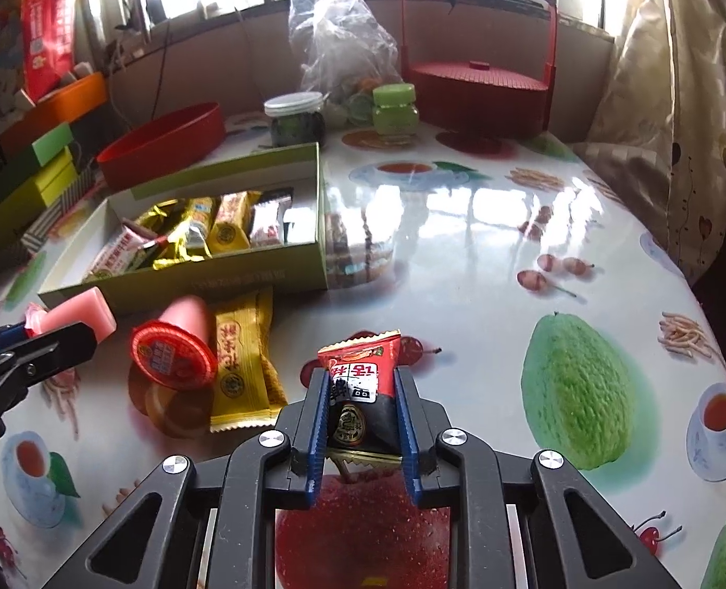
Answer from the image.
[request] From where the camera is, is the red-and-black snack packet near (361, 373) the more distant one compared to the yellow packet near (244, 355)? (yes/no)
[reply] No.
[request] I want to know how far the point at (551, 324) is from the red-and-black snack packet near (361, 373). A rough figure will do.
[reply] Approximately 12 cm.
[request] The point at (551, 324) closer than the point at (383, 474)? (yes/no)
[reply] No.
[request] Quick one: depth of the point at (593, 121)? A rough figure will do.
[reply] Approximately 48 cm.
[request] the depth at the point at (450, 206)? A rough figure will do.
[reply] Approximately 24 cm.
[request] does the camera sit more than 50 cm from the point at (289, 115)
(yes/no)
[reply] No.
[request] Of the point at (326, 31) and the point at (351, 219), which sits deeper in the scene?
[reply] The point at (326, 31).
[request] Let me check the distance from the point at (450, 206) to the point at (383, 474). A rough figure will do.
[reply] Approximately 20 cm.
